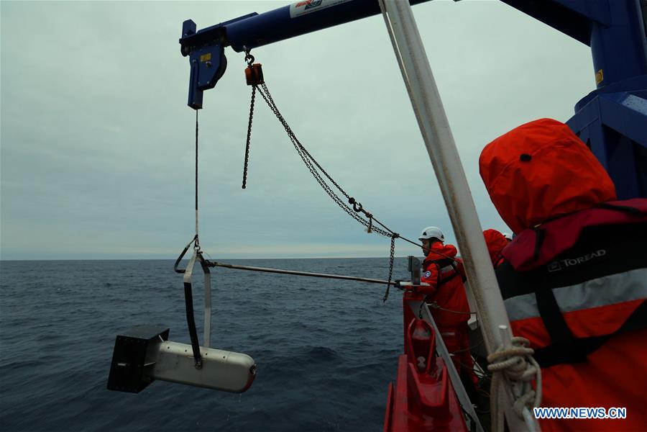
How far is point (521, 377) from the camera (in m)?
0.99
